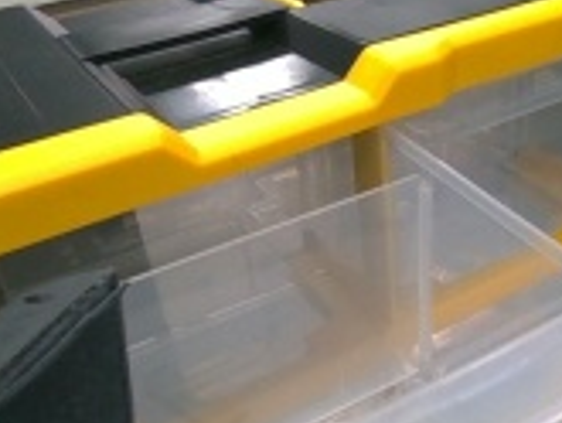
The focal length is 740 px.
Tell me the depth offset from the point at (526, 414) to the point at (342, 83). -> 8.2 cm
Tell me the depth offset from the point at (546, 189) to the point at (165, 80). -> -4.8 cm
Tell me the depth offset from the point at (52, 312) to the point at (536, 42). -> 14.1 cm
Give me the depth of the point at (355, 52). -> 21.6 cm
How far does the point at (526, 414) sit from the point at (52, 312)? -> 8.6 cm
